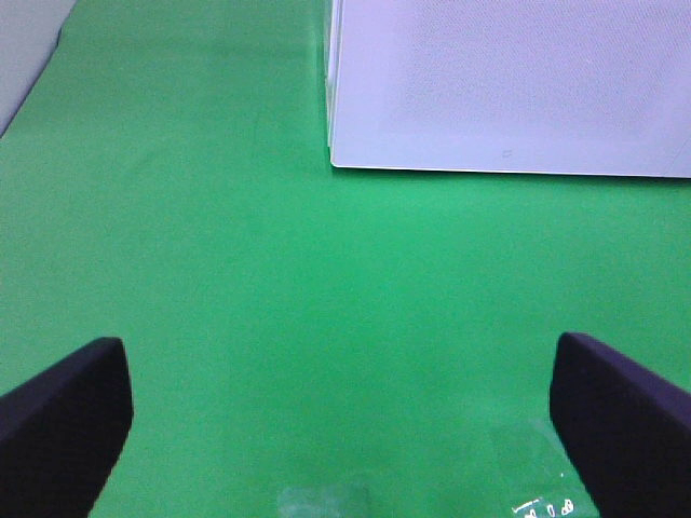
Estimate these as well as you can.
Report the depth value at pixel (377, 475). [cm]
approx. 35.2 centimetres
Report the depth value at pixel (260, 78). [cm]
approx. 66.5 centimetres
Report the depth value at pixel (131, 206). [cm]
approx. 51.1 centimetres
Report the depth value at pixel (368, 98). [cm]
approx. 48.1 centimetres
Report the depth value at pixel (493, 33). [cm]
approx. 44.1 centimetres
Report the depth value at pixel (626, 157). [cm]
approx. 54.0 centimetres
